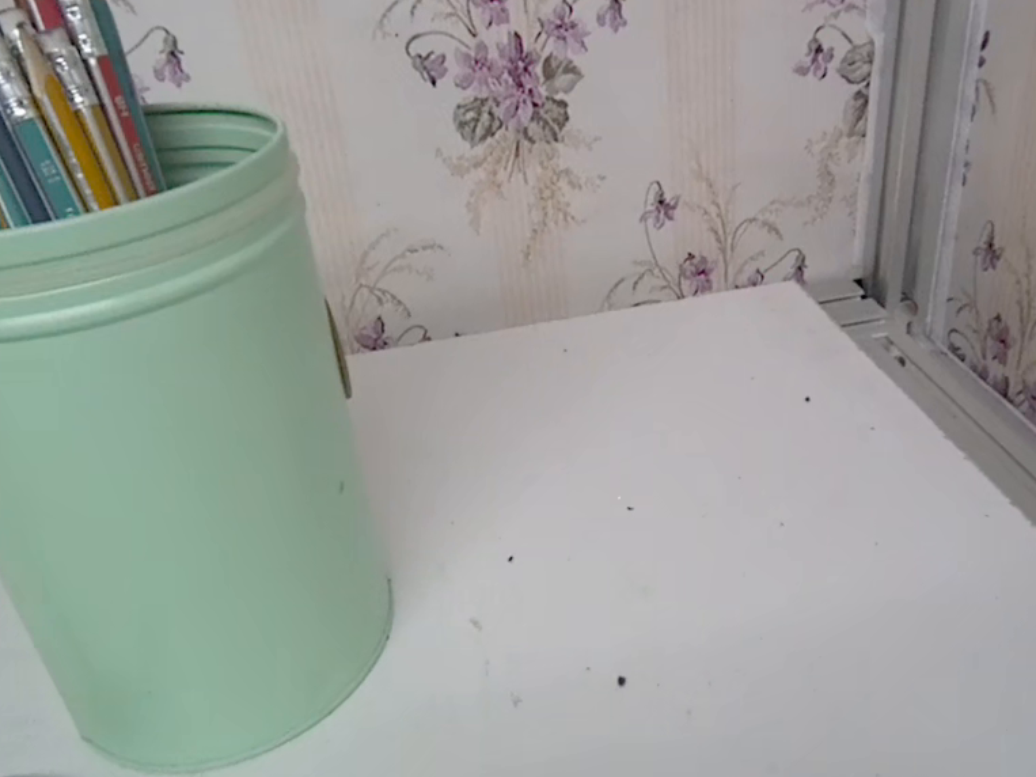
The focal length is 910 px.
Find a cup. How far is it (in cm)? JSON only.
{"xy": [122, 451], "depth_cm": 22.3}
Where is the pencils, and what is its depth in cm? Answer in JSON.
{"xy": [52, 98], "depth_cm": 23.2}
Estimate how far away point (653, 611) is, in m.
0.307
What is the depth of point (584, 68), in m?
0.488
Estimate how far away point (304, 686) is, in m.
0.272
